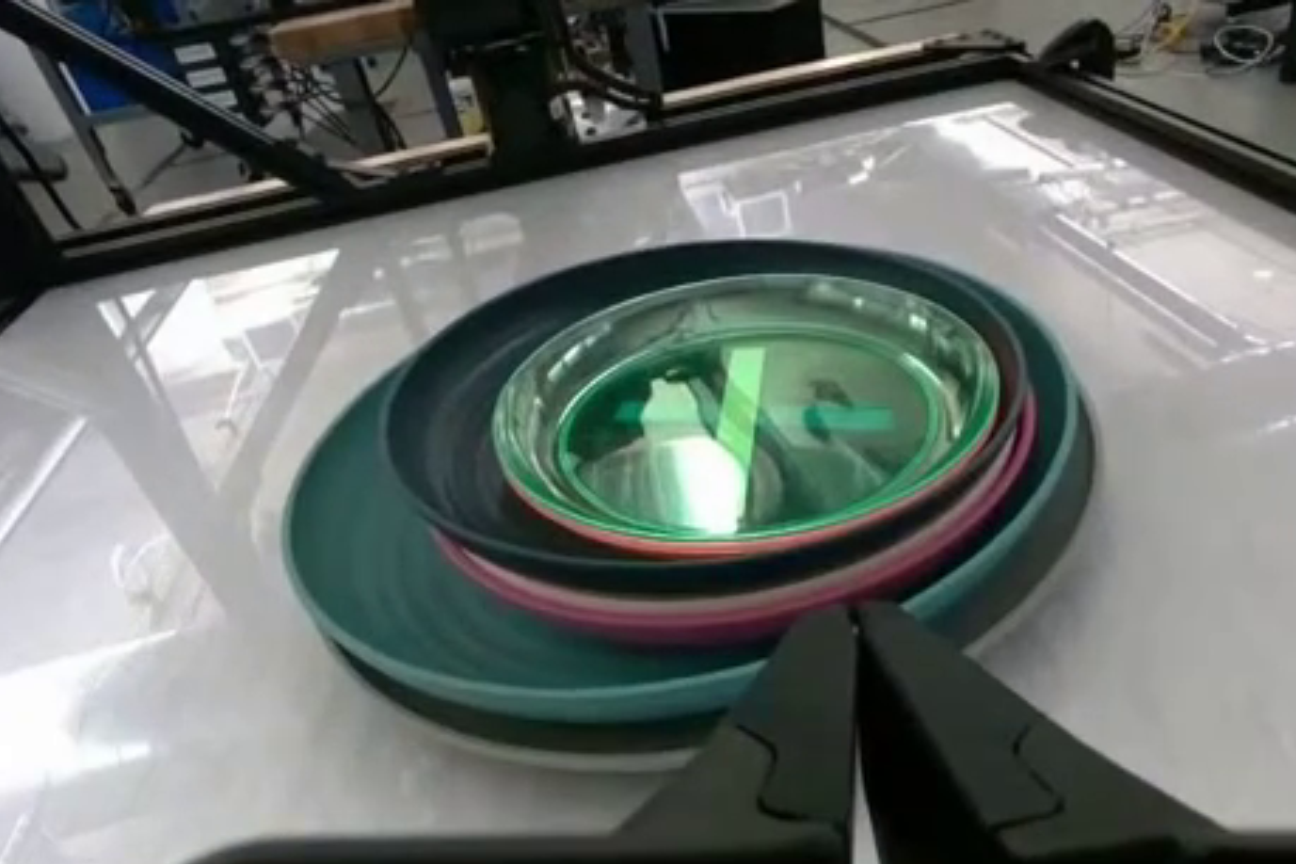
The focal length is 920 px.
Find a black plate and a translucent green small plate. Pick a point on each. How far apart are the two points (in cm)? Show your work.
Black plate: at (439, 399), depth ≈ 30.0 cm
Translucent green small plate: at (746, 413), depth ≈ 31.0 cm
Gap in the image plane ≈ 10.1 cm
Depth gap = 31.0 - 30.0 = 1.0 cm
Straight-line distance = √(gap in the image plane² + depth gap²) = √(10.1² + 1.0²) = 10.1 cm
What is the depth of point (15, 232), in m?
0.60
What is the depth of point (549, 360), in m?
0.32
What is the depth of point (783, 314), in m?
0.34
